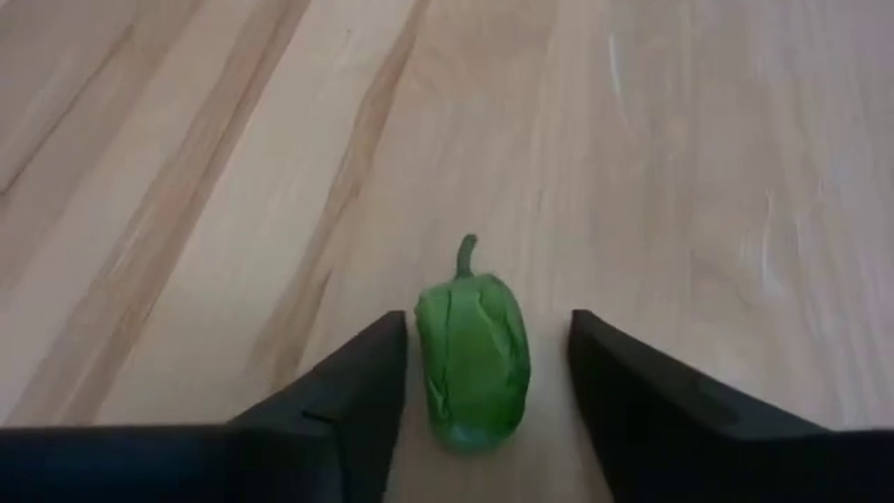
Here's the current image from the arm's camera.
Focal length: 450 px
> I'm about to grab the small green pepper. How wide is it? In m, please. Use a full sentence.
The real-world width of the small green pepper is close to 0.022 meters.
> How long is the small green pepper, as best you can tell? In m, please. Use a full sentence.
The physical length of the small green pepper comes to roughly 0.051 meters.
